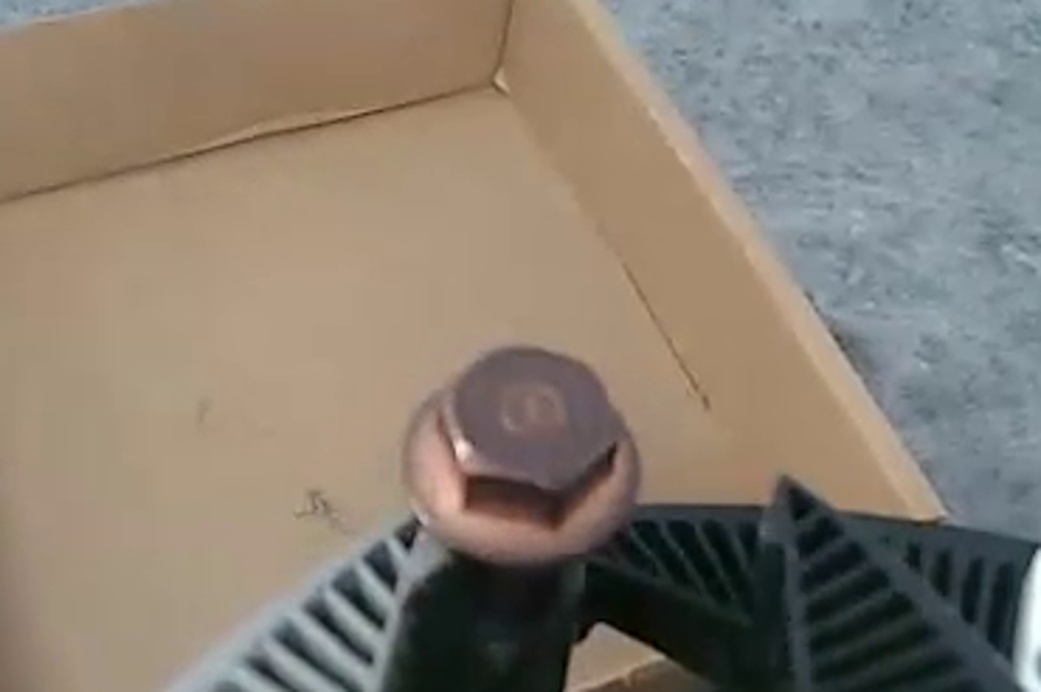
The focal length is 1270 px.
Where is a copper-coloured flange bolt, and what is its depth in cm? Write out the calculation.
Pixel: (516, 459)
Edges: (427, 525), (612, 402)
Size in the image = √((612 - 427)² + (525 - 402)²) = 222 px
Physical size ≈ 1.9 cm
Distance from the camera = focal length × physical size / size in the image = 1270 × 1.9 / 222 = 10.9 cm
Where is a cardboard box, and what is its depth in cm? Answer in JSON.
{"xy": [122, 282], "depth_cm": 23.7}
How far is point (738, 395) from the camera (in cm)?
22.9
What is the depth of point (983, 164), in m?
0.275
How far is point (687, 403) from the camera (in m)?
0.236
